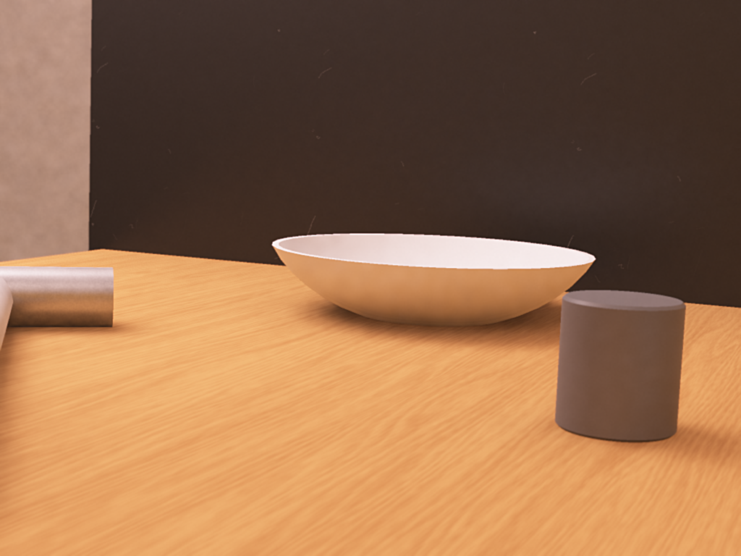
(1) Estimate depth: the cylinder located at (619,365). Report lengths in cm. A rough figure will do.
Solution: 38 cm
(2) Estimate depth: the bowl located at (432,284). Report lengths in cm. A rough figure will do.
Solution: 55 cm
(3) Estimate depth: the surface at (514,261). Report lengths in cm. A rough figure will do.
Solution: 68 cm
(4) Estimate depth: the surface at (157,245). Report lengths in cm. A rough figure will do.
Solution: 85 cm
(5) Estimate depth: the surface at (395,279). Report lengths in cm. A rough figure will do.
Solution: 55 cm
